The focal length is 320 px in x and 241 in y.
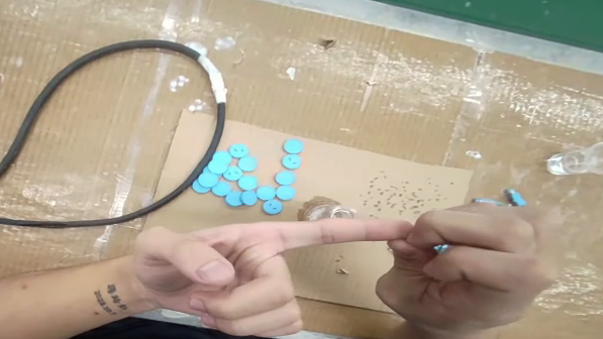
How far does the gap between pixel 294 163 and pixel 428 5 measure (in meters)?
0.24

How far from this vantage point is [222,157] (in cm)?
28.9

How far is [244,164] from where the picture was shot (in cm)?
29.6

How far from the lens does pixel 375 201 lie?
1.104 ft

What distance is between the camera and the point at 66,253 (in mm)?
222

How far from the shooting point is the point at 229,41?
324 millimetres

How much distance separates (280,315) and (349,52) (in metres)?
0.33

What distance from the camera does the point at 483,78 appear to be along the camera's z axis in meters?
0.41

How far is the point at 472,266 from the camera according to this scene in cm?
14.3

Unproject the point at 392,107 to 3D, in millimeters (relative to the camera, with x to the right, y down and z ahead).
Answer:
(76, -72, 367)

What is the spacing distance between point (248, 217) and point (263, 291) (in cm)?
16.3

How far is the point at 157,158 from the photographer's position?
274 millimetres

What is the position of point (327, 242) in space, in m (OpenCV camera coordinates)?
(0.013, 0.049, 0.168)

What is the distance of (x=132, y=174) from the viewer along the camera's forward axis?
26.3 cm

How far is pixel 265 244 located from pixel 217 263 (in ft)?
0.13

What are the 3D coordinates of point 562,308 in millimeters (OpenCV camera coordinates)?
(257, 193, 391)
